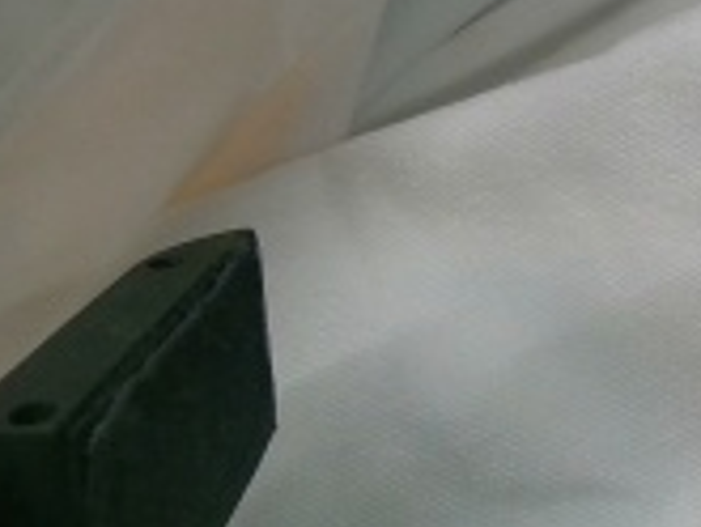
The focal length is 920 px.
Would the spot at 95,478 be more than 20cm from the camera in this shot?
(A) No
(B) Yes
A
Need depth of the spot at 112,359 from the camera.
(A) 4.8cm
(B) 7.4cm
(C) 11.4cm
B
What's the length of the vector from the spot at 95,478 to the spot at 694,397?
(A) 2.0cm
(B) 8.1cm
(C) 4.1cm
B
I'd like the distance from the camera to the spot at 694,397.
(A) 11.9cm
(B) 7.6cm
A
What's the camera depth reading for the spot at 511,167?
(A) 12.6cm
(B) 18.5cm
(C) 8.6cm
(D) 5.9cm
A
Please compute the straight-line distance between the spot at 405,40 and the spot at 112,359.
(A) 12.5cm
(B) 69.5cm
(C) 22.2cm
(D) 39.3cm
A
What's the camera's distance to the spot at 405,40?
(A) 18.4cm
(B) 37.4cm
A
